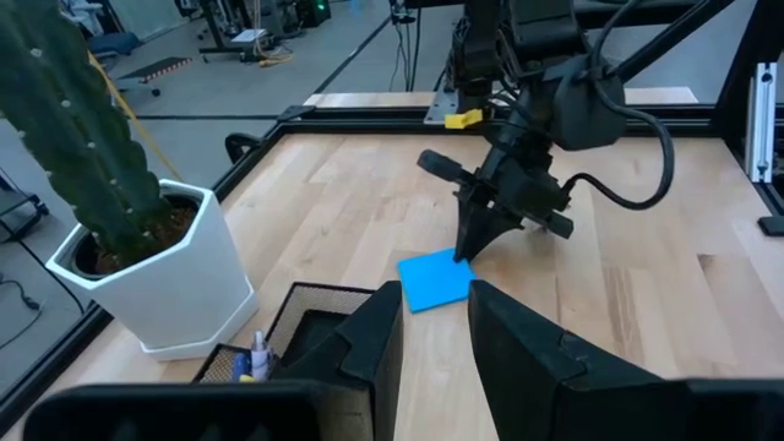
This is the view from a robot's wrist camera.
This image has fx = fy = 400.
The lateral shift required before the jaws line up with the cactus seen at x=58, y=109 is 24cm to the left.
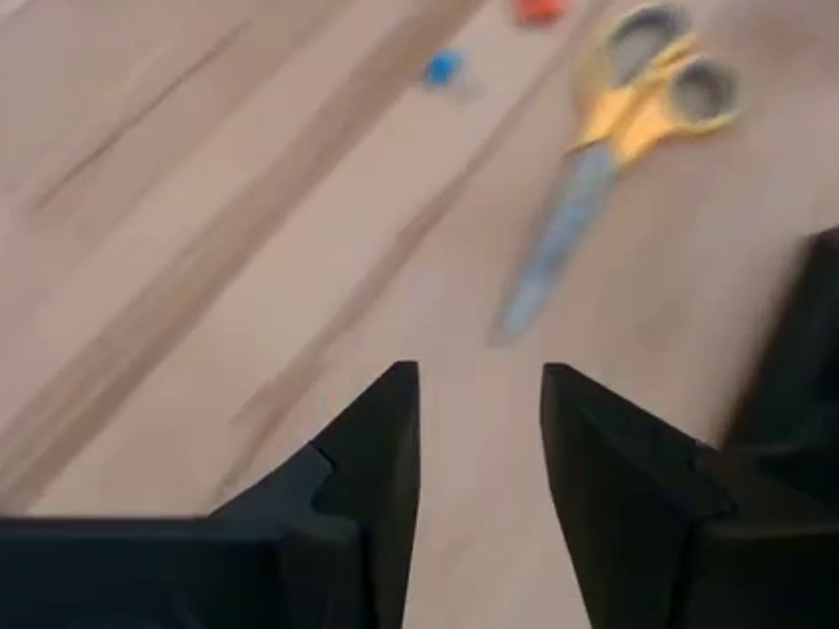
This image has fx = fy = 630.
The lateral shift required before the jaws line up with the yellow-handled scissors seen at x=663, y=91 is 11cm to the right.
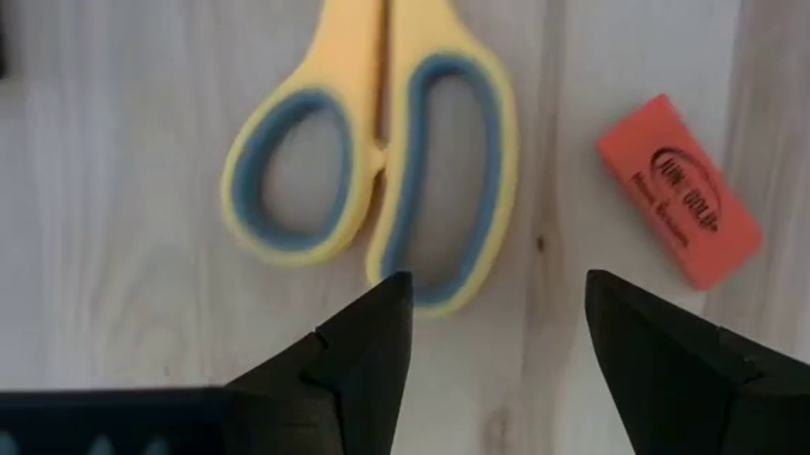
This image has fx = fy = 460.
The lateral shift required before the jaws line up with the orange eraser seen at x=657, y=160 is 4cm to the right.
